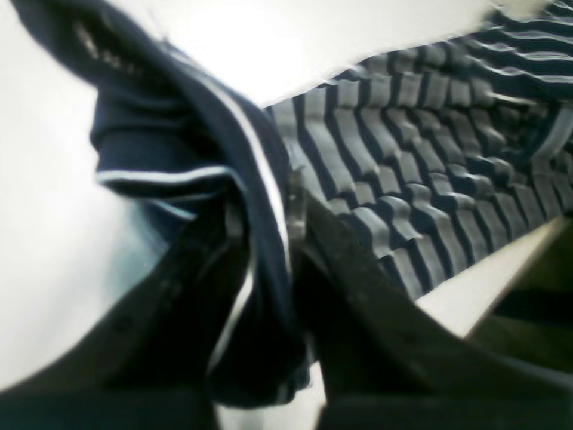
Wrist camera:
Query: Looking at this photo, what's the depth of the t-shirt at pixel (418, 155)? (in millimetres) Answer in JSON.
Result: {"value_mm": 271}
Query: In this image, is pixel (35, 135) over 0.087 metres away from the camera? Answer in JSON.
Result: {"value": true}
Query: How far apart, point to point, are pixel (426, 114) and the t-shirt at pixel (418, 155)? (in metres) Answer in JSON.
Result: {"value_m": 0.038}
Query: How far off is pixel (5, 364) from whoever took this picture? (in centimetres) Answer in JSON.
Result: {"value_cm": 18.1}
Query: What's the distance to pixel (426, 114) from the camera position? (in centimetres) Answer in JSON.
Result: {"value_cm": 27.9}
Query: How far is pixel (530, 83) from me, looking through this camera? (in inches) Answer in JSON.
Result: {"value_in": 12.0}
